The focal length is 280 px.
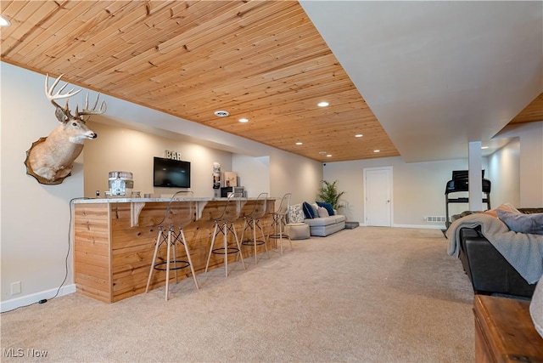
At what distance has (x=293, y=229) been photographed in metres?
6.40

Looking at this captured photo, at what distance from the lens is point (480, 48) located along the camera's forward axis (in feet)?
6.70

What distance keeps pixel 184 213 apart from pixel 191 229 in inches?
11.6

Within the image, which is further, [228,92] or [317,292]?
[228,92]

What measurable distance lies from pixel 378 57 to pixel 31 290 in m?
3.78

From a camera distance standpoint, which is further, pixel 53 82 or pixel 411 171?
pixel 411 171

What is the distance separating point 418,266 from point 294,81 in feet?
9.71

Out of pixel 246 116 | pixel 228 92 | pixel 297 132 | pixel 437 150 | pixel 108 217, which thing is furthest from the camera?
pixel 437 150

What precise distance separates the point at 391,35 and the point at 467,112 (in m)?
2.42

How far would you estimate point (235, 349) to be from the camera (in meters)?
1.78

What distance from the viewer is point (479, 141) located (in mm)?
5336

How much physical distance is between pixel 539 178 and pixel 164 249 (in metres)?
6.23

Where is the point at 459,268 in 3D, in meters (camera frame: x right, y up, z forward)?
(2.49, -1.15, 3.66)

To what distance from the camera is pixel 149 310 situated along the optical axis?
2.41 m

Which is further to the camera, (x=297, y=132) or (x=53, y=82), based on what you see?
(x=297, y=132)

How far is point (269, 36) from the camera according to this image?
216 cm

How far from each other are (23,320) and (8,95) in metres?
2.01

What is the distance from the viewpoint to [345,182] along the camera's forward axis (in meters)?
9.36

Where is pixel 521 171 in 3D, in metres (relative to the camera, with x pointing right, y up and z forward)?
(4.57, 0.19, 5.05)

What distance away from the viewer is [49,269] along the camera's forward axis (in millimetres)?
2793

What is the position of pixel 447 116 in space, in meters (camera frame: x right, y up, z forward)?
(2.40, 0.88, 3.77)

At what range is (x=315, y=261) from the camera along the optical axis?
13.7 ft

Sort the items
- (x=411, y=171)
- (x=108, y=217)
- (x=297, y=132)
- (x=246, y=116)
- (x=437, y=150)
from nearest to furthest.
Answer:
(x=108, y=217)
(x=246, y=116)
(x=297, y=132)
(x=437, y=150)
(x=411, y=171)
